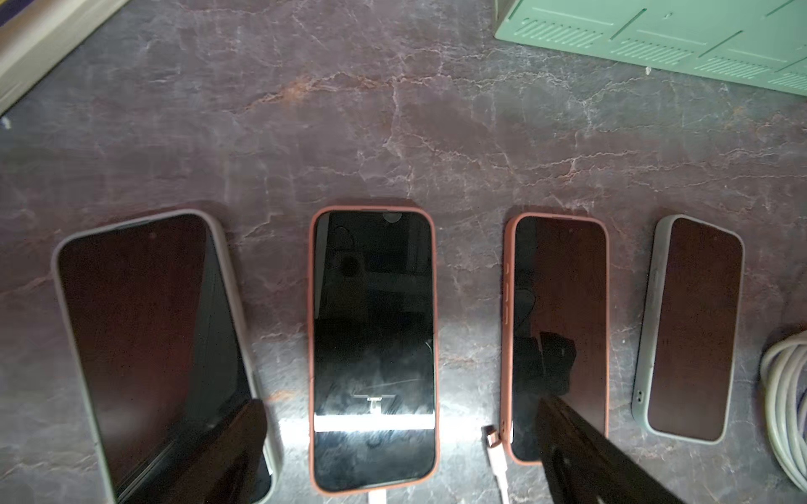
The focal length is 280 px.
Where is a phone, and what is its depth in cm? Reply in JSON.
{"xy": [374, 412], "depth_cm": 16.3}
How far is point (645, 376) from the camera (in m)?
0.20
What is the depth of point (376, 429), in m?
0.16
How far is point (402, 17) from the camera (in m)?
0.19
